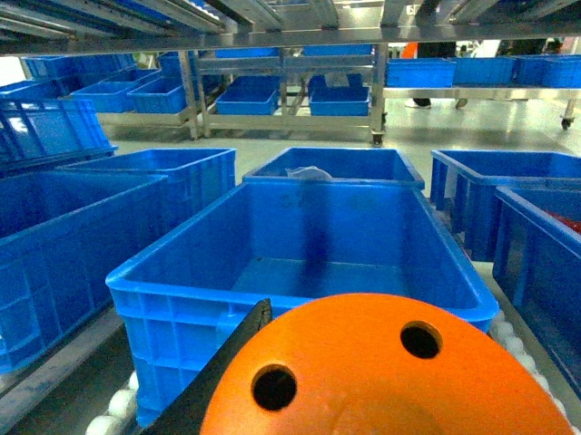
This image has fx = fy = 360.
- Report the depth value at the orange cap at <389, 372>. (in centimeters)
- around 6.5 cm
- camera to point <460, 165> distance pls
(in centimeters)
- around 79.4 cm
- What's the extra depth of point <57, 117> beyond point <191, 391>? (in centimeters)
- around 96.9 cm
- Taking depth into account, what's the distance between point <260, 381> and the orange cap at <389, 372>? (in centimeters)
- around 2.4 cm
